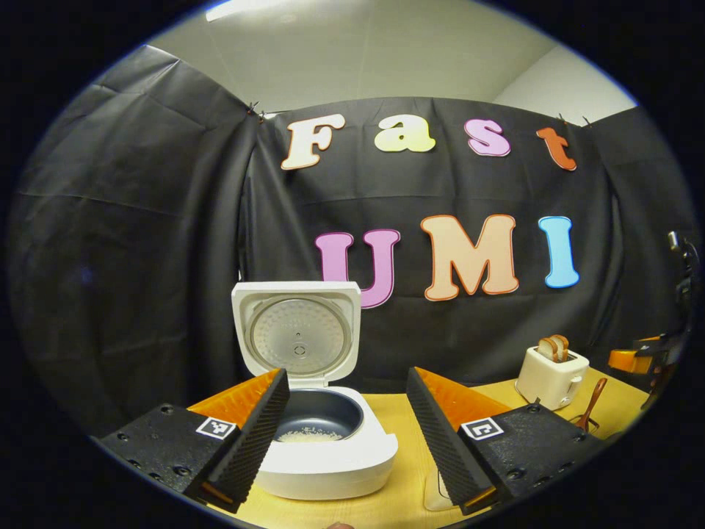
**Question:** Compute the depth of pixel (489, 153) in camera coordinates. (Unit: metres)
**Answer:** 0.69

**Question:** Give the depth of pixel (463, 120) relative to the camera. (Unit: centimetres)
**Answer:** 72

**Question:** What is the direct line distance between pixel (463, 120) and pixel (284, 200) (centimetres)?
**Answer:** 85

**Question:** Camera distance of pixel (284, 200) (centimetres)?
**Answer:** 88

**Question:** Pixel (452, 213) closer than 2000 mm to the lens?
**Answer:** Yep.

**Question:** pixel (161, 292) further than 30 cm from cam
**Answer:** Yep.

